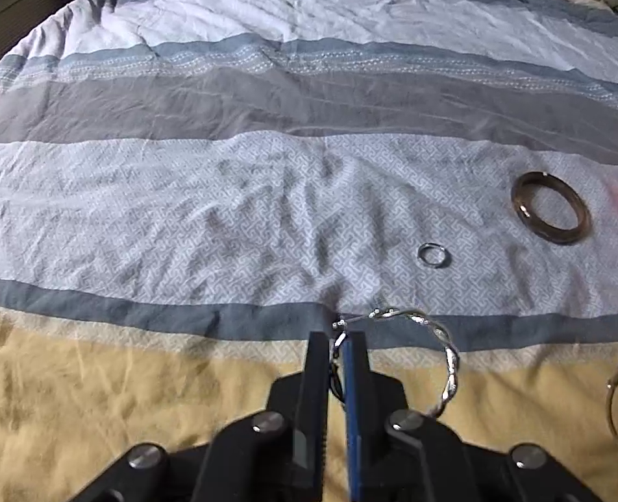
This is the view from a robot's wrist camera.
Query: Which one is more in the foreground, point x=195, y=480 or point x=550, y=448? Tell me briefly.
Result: Point x=195, y=480.
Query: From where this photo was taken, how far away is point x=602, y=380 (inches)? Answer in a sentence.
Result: The depth is 7.9 in.
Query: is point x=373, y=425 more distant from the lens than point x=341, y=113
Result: No
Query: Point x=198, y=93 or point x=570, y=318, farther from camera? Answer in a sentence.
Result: The farther one is point x=198, y=93.
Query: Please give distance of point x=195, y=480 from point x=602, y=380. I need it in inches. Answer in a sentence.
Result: My estimate is 10.0 in.
